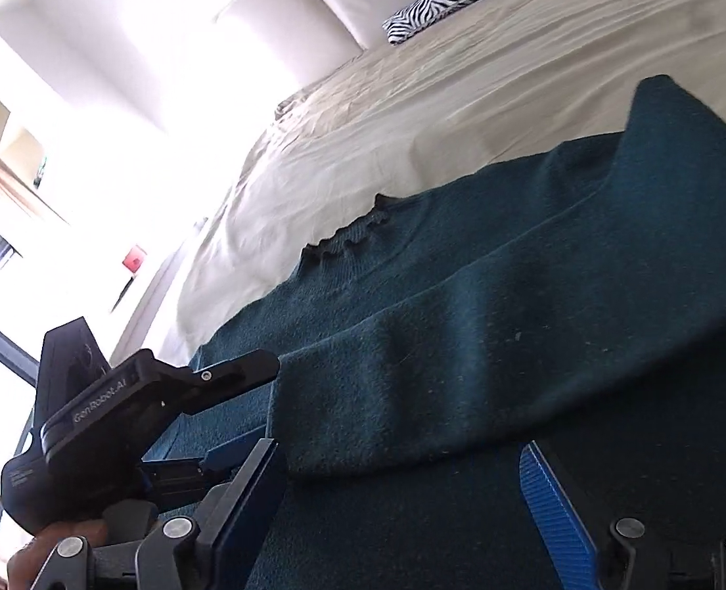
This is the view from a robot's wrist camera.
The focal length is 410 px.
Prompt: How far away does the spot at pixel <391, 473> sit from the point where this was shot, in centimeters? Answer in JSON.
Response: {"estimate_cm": 19.1}

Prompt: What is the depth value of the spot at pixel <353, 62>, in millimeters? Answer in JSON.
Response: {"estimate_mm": 1588}

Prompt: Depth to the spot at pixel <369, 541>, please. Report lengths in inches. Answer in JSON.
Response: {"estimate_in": 6.7}

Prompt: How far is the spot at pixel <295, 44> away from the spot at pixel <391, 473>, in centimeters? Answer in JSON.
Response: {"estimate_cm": 197.1}

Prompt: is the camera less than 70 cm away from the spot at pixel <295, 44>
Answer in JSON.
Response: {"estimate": false}

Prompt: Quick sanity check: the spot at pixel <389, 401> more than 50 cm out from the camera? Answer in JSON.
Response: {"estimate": false}

